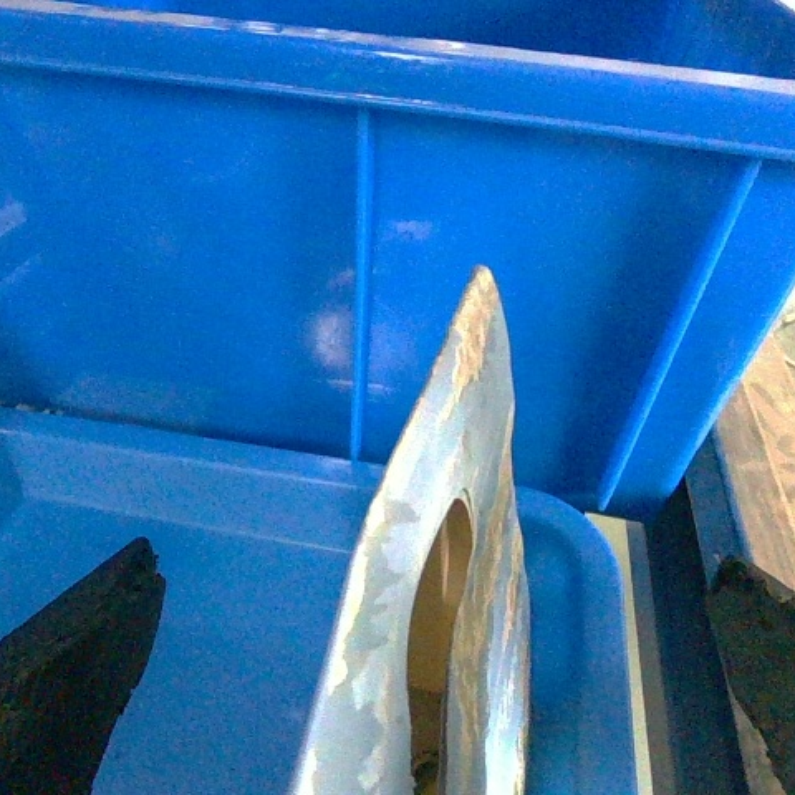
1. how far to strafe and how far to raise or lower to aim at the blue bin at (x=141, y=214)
Left: 8cm / up: 2cm.
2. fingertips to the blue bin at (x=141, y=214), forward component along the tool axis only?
13cm.
